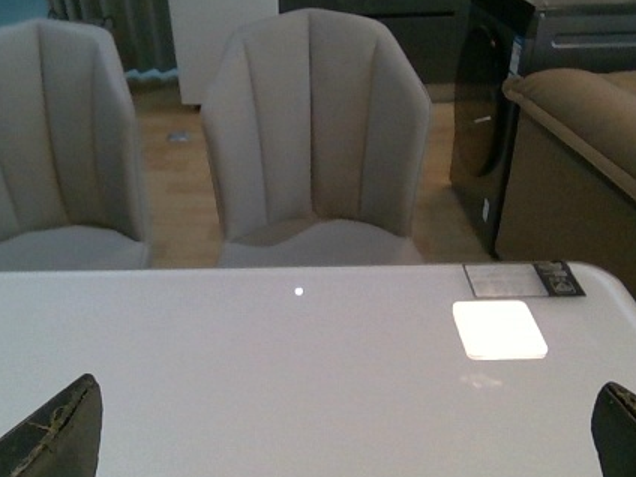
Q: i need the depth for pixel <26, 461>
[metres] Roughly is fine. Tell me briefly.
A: I'd say 0.07 metres.
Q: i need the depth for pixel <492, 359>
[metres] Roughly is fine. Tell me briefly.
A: I'd say 0.64 metres.
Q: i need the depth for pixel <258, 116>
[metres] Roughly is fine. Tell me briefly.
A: I'd say 1.24 metres.
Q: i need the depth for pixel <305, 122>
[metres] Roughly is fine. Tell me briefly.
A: I'd say 1.26 metres.
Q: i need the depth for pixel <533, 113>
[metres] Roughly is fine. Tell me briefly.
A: I'd say 1.64 metres.
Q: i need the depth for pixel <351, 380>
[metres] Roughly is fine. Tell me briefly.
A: I'd say 0.61 metres.
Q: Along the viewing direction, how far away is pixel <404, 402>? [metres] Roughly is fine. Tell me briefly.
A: About 0.59 metres.
